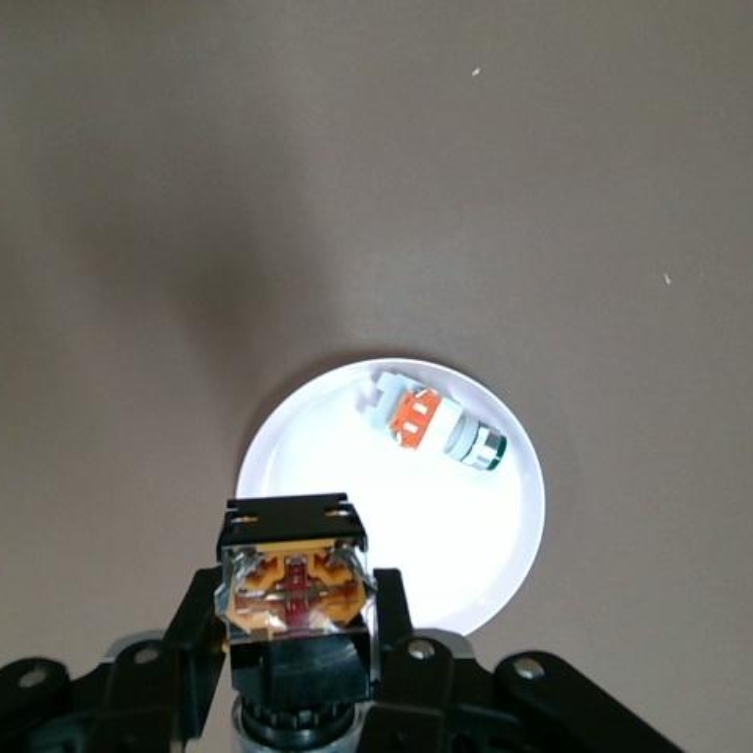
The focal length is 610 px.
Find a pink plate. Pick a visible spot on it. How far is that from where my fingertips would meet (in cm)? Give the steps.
Where the fingertips would meet: at (297, 600), depth ≈ 16.4 cm
Pink plate: at (460, 542), depth ≈ 37.5 cm
Forward = object depth − fingertip depth = 37.5 − 16.4 = 21.1 cm
Right of the fingertips ≈ 8.7 cm
Down from the fingertips ≈ 4.1 cm
Total distance = √(forward² + right² + down²) = √(21.1² + 8.7² + 4.1²) = 23.2 cm
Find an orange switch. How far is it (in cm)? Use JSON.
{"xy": [298, 593], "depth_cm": 13.7}
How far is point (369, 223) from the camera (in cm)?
35.6
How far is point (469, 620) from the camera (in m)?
0.38
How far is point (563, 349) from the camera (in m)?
0.37
